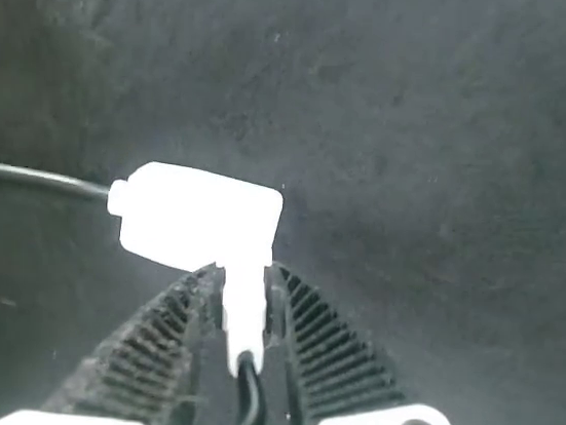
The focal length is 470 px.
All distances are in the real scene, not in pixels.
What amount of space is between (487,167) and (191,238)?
10.2 cm

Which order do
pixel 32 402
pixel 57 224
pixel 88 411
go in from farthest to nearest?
pixel 32 402 → pixel 57 224 → pixel 88 411

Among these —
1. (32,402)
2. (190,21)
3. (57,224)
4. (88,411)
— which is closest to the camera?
(88,411)

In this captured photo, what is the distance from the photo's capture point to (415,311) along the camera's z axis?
0.181 metres

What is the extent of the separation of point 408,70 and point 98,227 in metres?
0.121

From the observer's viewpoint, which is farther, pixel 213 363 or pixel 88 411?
pixel 213 363

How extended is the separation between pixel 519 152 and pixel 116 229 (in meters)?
0.143

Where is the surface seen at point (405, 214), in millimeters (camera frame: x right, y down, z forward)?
(43, 1, 167)

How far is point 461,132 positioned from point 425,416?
10.5 cm

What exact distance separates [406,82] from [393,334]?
0.314 ft

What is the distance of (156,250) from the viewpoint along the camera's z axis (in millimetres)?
146

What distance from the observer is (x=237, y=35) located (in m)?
0.143

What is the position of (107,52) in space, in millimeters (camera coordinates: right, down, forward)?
(-54, -49, 143)

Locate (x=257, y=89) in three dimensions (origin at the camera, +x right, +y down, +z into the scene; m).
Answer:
(-0.008, -0.039, 0.150)

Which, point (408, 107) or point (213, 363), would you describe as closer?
point (408, 107)

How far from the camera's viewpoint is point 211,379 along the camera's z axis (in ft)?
0.617

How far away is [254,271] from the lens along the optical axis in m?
0.127

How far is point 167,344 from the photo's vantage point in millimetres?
95

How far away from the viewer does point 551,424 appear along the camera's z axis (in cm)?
20.3

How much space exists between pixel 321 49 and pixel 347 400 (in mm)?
105

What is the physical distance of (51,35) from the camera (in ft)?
0.462

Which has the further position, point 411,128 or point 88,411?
point 411,128

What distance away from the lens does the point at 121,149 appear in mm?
159
